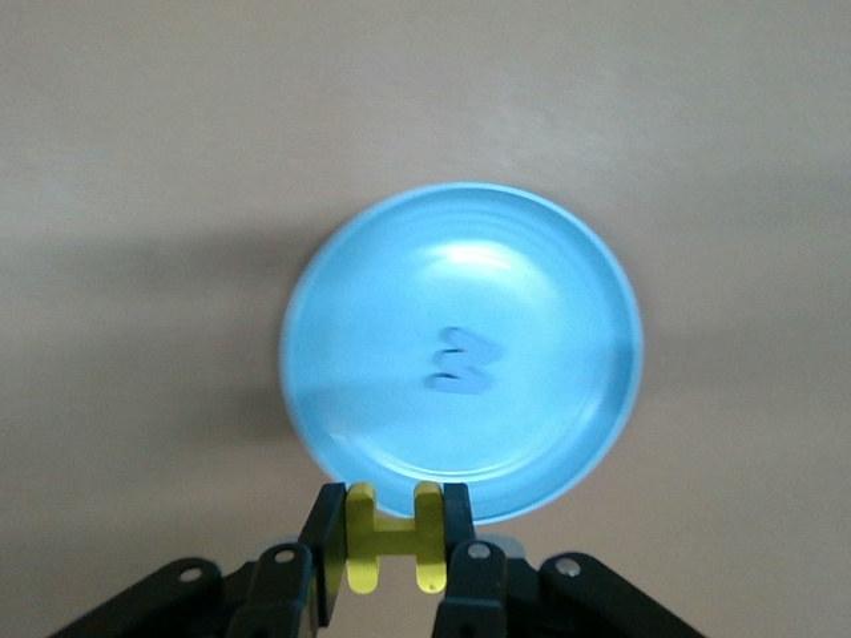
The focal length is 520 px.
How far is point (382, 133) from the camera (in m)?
0.28
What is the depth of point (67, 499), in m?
0.32
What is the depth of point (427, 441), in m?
0.31
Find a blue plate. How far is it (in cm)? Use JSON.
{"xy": [462, 338], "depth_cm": 29.7}
